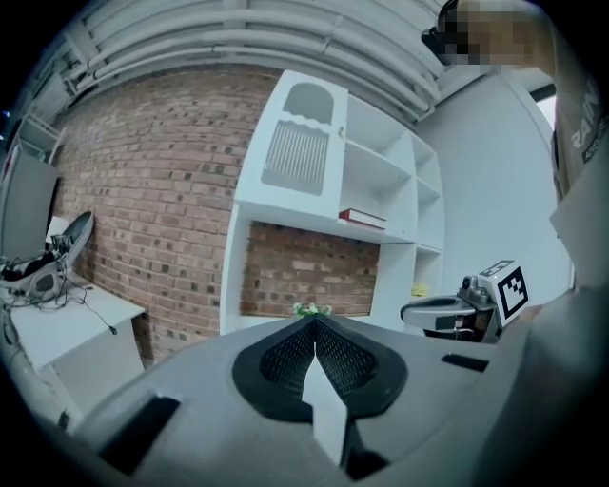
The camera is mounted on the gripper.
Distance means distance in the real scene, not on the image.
pixel column 382, row 237 ↔ pixel column 248, row 204 distance: 51.4 cm.
pixel column 377, row 140 depth from viewpoint: 71.1 cm.
estimated depth of pixel column 233, row 126: 62.1 cm.
measured depth of pixel column 188, row 241: 56.8 cm.
distance between pixel column 396, row 262 and pixel column 233, row 126: 111.8 cm.
pixel column 248, row 204 z distance from camera: 37.7 cm.
pixel column 396, row 262 z-depth: 62.7 cm.
viewer distance to pixel column 190, row 183: 56.8 cm.
